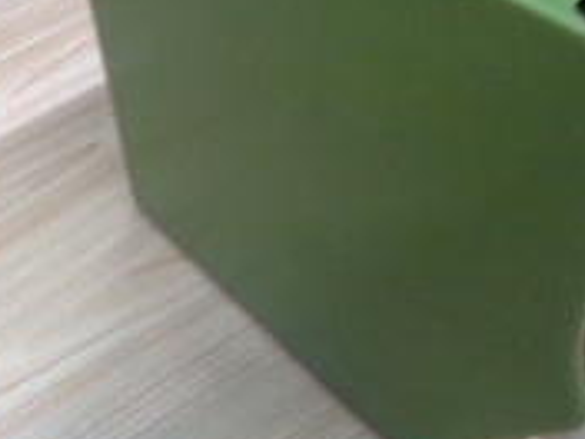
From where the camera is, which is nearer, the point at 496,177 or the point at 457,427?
the point at 496,177

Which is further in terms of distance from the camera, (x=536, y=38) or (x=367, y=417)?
(x=367, y=417)

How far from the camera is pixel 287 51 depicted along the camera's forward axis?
13.3 centimetres

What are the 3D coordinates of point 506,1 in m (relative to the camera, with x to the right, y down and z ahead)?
(0.026, -0.027, 0.094)

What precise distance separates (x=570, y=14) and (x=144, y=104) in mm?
123

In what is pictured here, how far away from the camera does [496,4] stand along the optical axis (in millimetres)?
96

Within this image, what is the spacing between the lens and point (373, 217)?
13.9 cm

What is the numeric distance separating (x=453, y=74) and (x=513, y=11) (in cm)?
1.4

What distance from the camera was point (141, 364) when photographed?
202 millimetres

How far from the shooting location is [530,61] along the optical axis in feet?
0.315

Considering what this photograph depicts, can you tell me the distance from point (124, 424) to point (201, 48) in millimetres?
101

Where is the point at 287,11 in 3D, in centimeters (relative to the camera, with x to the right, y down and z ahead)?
(-0.1, -3.6, 12.8)

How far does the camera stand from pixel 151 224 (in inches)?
9.29

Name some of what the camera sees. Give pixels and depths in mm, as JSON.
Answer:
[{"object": "green box", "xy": [360, 128], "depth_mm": 128}]

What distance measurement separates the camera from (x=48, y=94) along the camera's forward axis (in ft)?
0.915

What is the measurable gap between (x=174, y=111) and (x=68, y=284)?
74mm

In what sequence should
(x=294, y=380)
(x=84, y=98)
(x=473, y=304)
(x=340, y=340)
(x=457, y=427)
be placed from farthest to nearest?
(x=84, y=98) → (x=294, y=380) → (x=340, y=340) → (x=457, y=427) → (x=473, y=304)

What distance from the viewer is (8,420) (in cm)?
18.9
